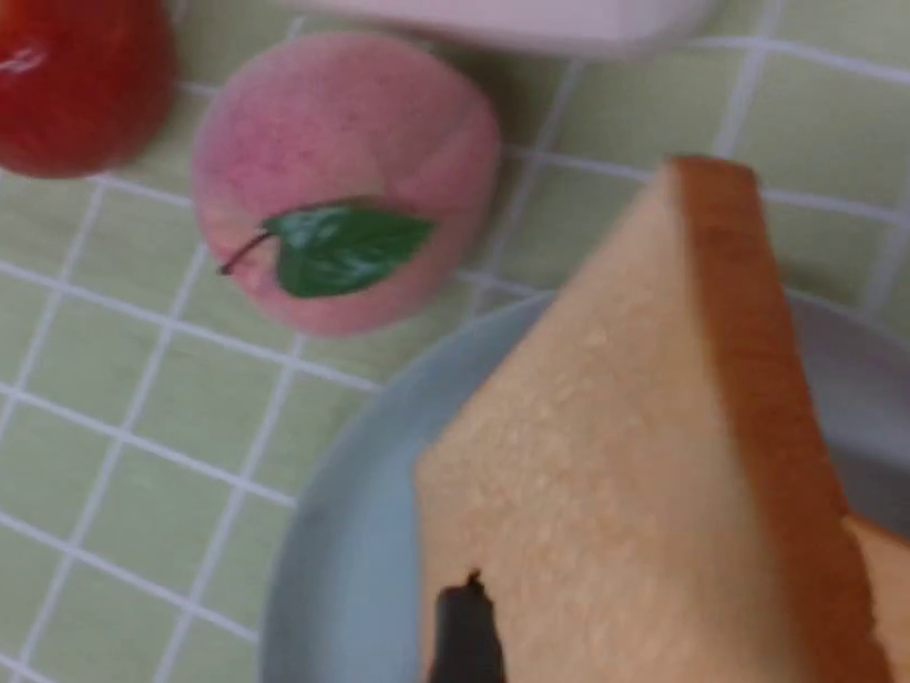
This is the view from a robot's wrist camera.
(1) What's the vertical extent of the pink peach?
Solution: 7.3 centimeters
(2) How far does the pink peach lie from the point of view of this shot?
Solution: 23.5 centimeters
